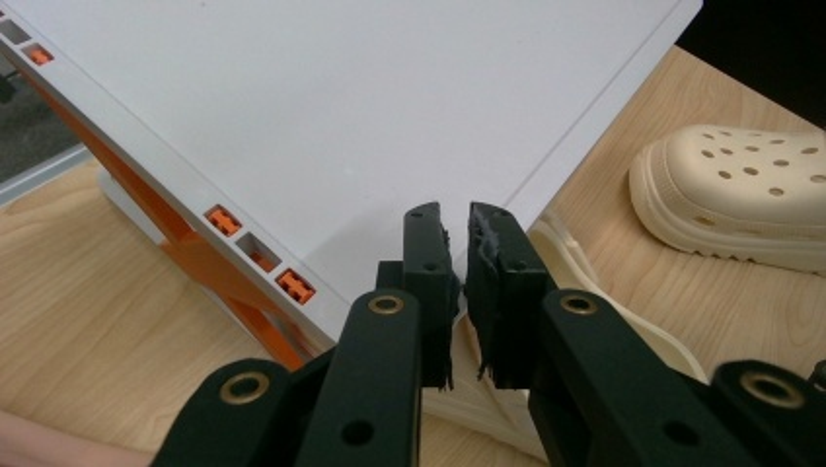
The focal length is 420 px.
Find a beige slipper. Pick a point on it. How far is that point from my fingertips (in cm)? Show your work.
Where the fingertips would meet: pixel (450, 241), depth: about 11.2 cm
Beige slipper: pixel (727, 181), depth: about 29.7 cm
Ahead = object depth - fingertip depth = 29.7 - 11.2 = 18.5 cm
Right of the fingertips: about 21.3 cm
Down from the fingertips: about -3.9 cm
Distance = sqrt(ahead^2 + right^2 + down^2) = sqrt(18.5^2 + 21.3^2 + (-3.9)^2) = 28.5 cm
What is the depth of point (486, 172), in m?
0.13
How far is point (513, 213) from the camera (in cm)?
10.7
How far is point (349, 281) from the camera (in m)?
0.10
